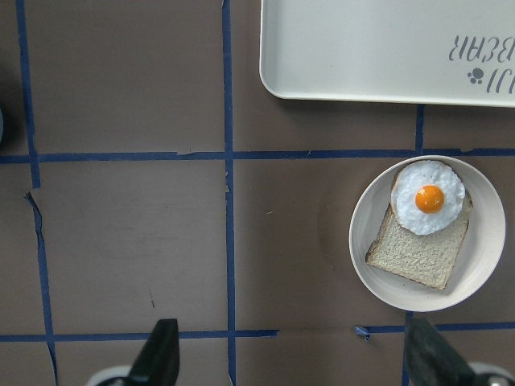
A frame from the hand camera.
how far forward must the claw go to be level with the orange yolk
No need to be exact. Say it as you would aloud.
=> Twenty-nine centimetres
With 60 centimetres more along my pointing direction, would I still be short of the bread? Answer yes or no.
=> No
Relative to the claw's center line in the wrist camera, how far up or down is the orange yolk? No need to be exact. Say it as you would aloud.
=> Two centimetres up
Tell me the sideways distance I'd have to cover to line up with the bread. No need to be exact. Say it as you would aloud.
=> Nineteen centimetres to the right
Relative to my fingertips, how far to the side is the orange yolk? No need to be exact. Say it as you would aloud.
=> Nineteen centimetres to the right
